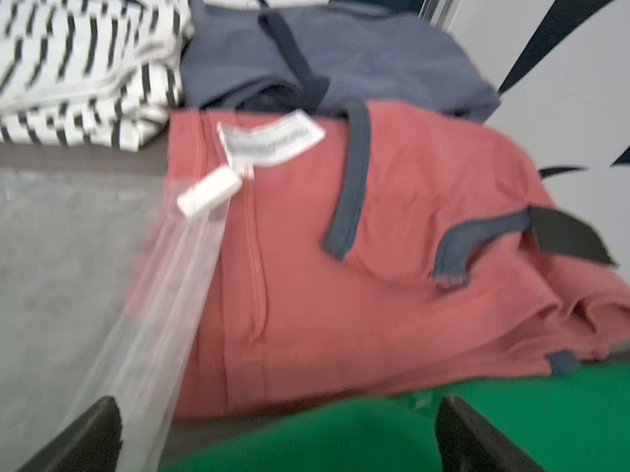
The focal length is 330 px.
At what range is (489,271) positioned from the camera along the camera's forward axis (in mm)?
187

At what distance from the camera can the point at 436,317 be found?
17.7 cm

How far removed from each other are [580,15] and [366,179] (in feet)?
1.016

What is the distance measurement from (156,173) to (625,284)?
0.280 m

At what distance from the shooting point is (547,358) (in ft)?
0.554

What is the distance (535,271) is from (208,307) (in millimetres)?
166

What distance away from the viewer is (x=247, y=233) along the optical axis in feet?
0.609

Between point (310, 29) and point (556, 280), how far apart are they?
11.46 inches

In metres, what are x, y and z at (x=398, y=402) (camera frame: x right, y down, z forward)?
(0.037, 0.069, 0.155)

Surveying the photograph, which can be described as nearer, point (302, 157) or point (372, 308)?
point (372, 308)

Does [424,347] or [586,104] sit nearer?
[424,347]

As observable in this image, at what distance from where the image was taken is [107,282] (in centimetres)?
16.7

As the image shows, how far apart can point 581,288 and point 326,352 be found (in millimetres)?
136

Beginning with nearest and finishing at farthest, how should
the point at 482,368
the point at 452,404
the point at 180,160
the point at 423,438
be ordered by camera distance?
1. the point at 452,404
2. the point at 423,438
3. the point at 482,368
4. the point at 180,160

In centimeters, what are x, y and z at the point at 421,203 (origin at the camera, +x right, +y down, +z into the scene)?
(6.5, -1.9, 21.2)

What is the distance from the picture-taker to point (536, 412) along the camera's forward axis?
15.8cm

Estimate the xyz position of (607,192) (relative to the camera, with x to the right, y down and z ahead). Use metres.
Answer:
(0.271, -0.039, 0.329)

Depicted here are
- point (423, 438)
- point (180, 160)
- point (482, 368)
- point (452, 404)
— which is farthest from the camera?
point (180, 160)

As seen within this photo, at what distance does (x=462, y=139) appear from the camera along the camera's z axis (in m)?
0.238

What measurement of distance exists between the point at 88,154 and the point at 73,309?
0.112m

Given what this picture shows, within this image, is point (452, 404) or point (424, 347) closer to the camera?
point (452, 404)

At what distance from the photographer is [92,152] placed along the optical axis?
220 millimetres

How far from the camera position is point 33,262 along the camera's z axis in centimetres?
16.6
